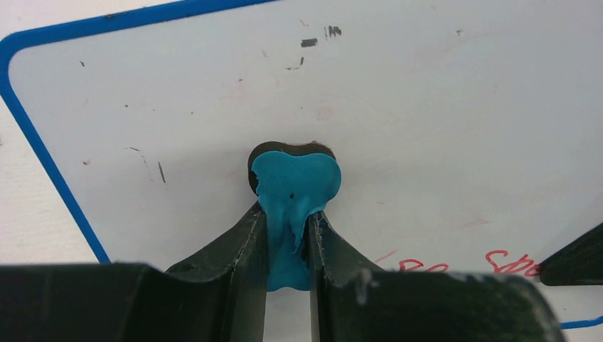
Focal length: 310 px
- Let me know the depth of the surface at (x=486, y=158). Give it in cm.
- About 14.6 cm
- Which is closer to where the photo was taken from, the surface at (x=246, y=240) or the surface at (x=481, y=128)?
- The surface at (x=246, y=240)
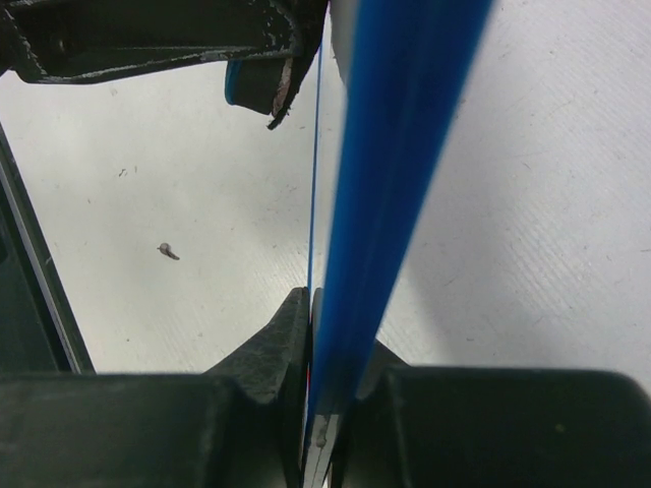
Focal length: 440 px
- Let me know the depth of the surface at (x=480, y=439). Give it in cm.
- About 3.1 cm
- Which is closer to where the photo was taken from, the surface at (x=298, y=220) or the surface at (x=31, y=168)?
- The surface at (x=298, y=220)
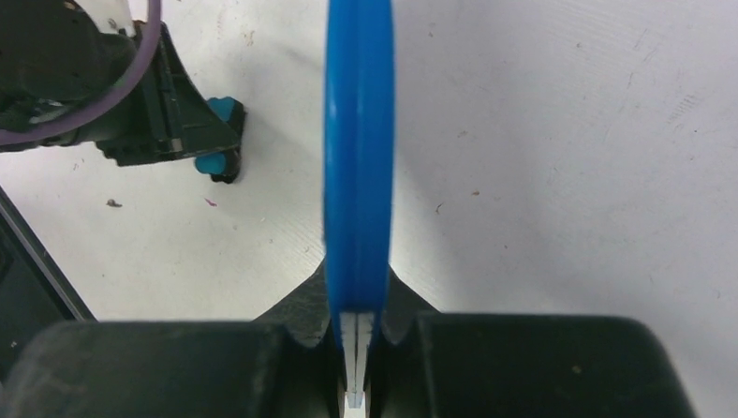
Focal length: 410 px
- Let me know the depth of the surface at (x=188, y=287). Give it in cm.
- About 39.6 cm
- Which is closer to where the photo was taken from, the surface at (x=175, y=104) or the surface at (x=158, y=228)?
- The surface at (x=175, y=104)
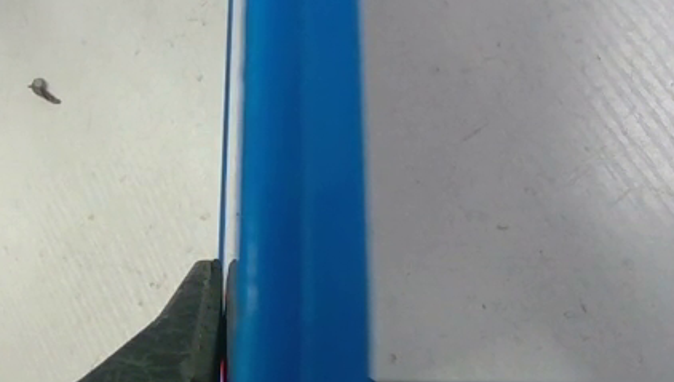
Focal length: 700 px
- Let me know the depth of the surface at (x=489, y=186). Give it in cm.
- About 26.2 cm
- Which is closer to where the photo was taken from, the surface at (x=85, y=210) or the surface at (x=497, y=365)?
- The surface at (x=497, y=365)
